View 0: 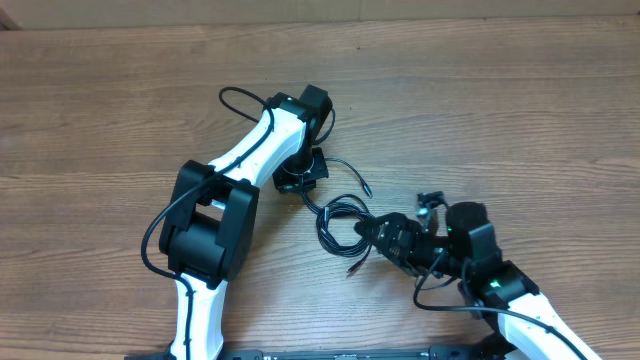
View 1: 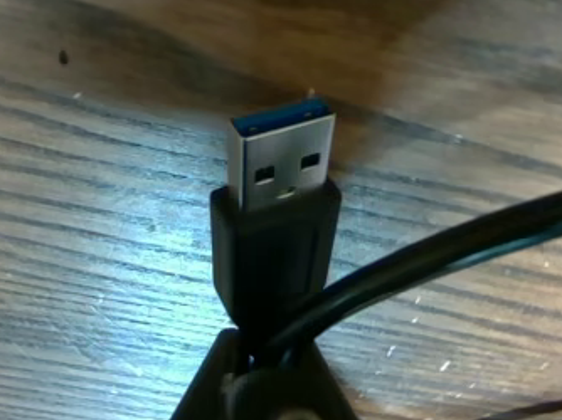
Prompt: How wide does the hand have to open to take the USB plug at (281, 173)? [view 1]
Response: 0.019m

